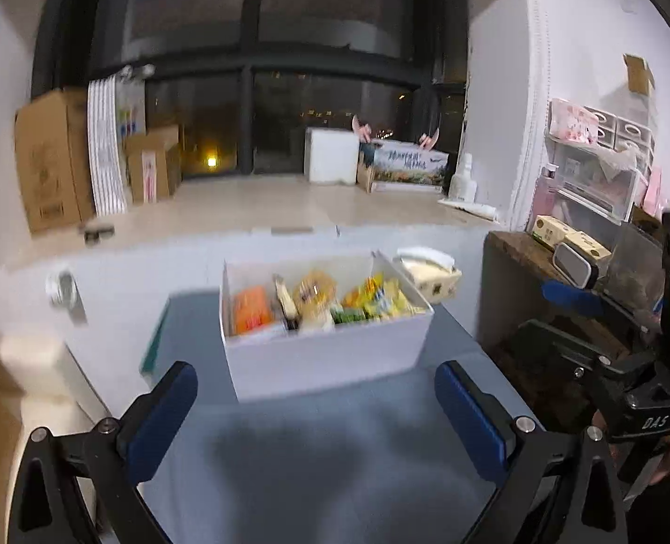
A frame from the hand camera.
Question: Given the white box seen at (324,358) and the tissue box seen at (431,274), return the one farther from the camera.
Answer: The tissue box lies farther out.

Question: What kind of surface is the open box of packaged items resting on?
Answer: A grey-blue table

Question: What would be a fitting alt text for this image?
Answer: Robot-style grippers face an open box of colourful packets near a window at night.

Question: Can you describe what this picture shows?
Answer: Two black gripper jaws reach in from the bottom of the view toward an open white box of colourful packaged items, with a cluttered windowsill and dark windows behind it.

